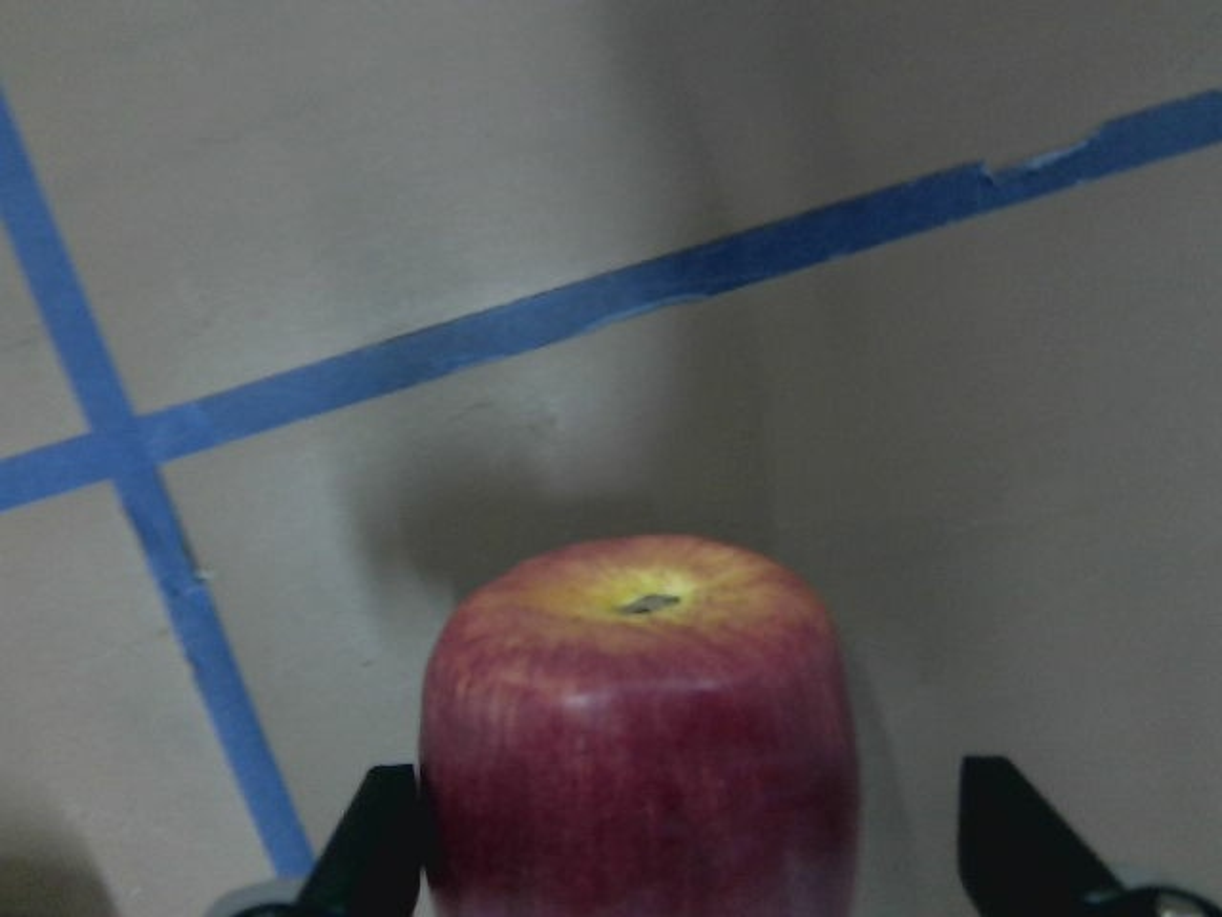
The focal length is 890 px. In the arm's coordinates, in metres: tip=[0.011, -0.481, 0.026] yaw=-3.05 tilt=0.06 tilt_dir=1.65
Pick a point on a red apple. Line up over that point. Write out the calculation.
Red apple: at (638, 726)
Spot straight below the gripper: (684, 779)
Error right in the picture ≈ -0.009 m
Error up in the picture ≈ 0.025 m
Picture right, in the arm's axes = (cos(yaw), sin(yaw)) = (cos(-3.05), sin(-3.05)) = (-0.996, -0.091)
Picture up, in the arm's axes = (-sin(yaw), cos(yaw)) = (0.091, -0.996)
Move = error right × picture right + error up × picture up = -0.009 × (-0.996, -0.091) + 0.025 × (0.091, -0.996) = (0.011, -0.024) m
Target = tip + move = (0.011, -0.481) + (0.011, -0.024) = (0.022, -0.505) m
Length of the move = √(0.011² + (-0.024)²) = 0.026 m
Lined up before the move (within 0.02 m)? 0.026 ≥ 0.02, so no
